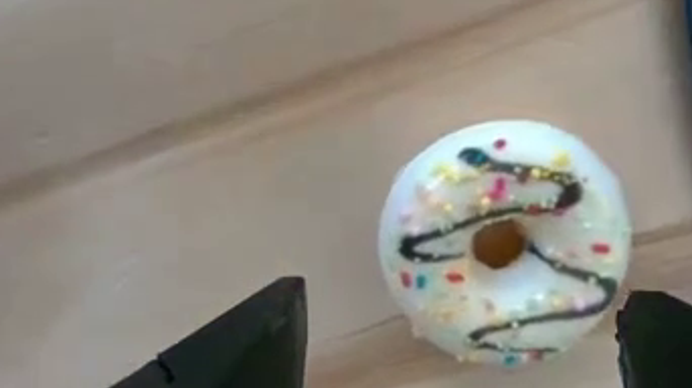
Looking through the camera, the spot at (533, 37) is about 4.9 inches away.
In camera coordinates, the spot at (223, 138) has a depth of 5.2 inches.
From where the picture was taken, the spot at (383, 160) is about 5.2 inches away.
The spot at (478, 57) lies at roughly 4.9 inches from the camera.
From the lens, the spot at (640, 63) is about 4.9 inches away.
